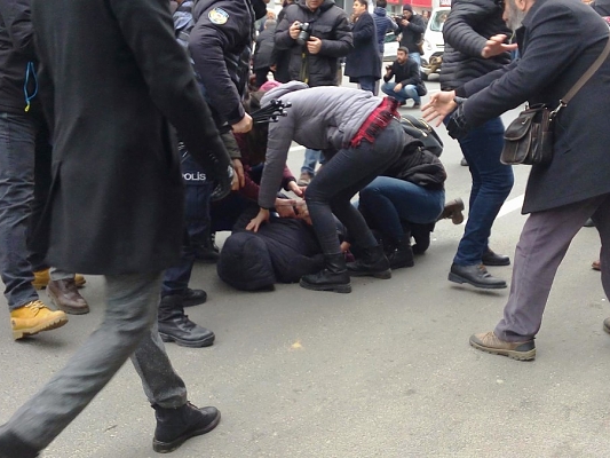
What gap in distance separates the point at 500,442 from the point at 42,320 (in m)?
2.13

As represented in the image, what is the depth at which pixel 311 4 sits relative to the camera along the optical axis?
300 inches

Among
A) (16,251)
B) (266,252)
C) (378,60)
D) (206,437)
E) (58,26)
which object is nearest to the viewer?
(58,26)

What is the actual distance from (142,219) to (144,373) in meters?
0.62

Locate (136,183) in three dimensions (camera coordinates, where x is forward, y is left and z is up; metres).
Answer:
(2.43, 0.51, 0.14)

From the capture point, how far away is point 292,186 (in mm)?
4804

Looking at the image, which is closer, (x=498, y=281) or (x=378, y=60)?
(x=498, y=281)

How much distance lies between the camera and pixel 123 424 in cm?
308

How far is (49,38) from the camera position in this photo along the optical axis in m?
2.46

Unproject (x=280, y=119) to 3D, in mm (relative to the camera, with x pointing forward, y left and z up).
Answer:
(4296, 129, 586)

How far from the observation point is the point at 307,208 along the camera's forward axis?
15.2 ft

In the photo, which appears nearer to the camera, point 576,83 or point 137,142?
point 137,142

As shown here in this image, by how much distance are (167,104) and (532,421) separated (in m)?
1.88

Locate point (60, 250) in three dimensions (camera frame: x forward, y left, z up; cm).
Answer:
(251, 77, -7)

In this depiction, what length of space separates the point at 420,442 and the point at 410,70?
10527mm

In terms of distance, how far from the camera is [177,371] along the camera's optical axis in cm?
355

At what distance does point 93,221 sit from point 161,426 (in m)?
0.87

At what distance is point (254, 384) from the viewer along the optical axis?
136 inches

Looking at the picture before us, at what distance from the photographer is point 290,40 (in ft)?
25.0

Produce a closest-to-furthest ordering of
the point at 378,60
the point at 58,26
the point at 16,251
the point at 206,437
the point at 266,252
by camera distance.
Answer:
the point at 58,26, the point at 206,437, the point at 16,251, the point at 266,252, the point at 378,60

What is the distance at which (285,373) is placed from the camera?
3.55 metres

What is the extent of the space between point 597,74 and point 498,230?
2.60 m

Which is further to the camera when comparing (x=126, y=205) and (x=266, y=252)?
(x=266, y=252)
